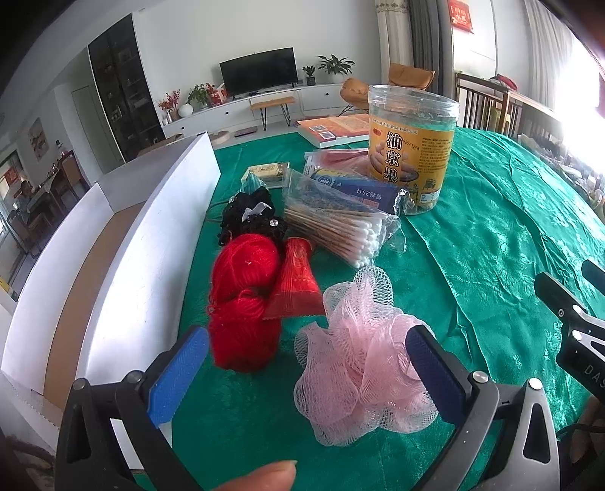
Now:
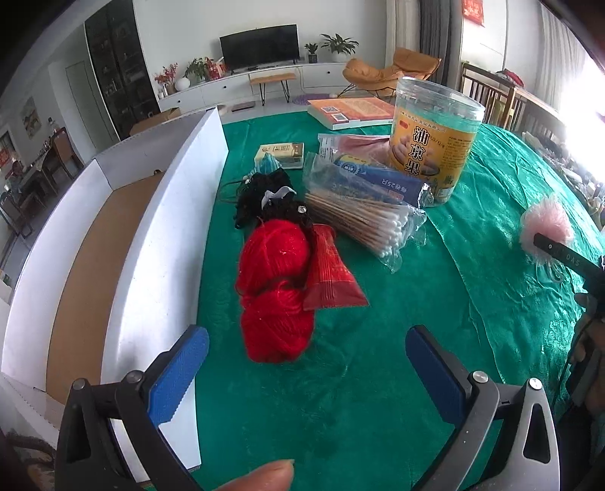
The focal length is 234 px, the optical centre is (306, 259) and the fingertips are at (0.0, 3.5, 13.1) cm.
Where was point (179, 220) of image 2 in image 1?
[162, 237]
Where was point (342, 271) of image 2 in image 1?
[305, 282]
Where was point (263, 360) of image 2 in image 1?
[226, 366]
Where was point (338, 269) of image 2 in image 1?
[300, 280]
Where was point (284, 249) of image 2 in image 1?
[250, 260]
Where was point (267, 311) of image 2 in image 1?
[228, 317]
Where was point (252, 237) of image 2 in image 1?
[223, 250]
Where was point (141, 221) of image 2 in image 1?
[125, 238]
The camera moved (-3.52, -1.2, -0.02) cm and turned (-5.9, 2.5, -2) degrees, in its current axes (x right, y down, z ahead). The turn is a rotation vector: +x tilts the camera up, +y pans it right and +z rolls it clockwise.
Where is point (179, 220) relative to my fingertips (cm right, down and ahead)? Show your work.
In image 1: (162, 237)
Lens distortion: too large to triangulate
Depth ~ 19.8 cm
Right of the camera ~ -12.2 cm
Down from the camera ~ -3.8 cm
Offset = (right, down, depth) - fingertips = (-12.2, -3.8, 19.8) - (0.0, 3.5, 13.1) = (-12.2, -7.3, 6.7) cm
Between the fingers? no
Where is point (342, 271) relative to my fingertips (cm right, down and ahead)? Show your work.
In image 1: (305, 282)
Lens distortion: small
Corrected for the turn = (305, 282) rotated by (5.9, -2.5, 2) degrees = (294, 258)
Disparity in x = 294 - 342 = -48 px
Pixels from centre = 294 - 306 = -12 px
Depth = (focal length * move right - pixels from centre * move ahead) / disparity = (234 * (-3.52) - (-12) * (-0.02)) / (-48) = (-823.68 - 0.24) / (-48) = -823.92 / (-48) = 17.2 cm
Right of the camera = (x - centre x) * depth / focal length = (342 - 306) * 17.2 / 234 = 2.6 cm
Down from the camera = (y - centre y) * depth / focal length = (271 - 259) * 17.2 / 234 = 0.9 cm
Offset = (right, down, depth) - fingertips = (2.6, 0.9, 17.2) - (0.0, 3.5, 13.1) = (2.6, -2.6, 4.1) cm
Between the fingers? no
